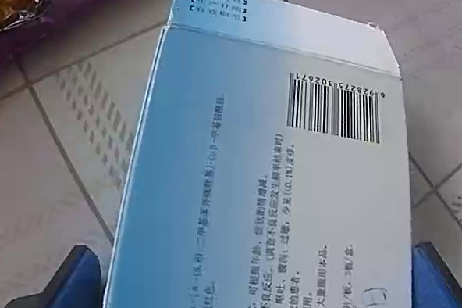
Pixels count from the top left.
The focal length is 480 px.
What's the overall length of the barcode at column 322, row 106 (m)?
About 0.026 m
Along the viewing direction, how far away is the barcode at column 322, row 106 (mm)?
About 126 mm
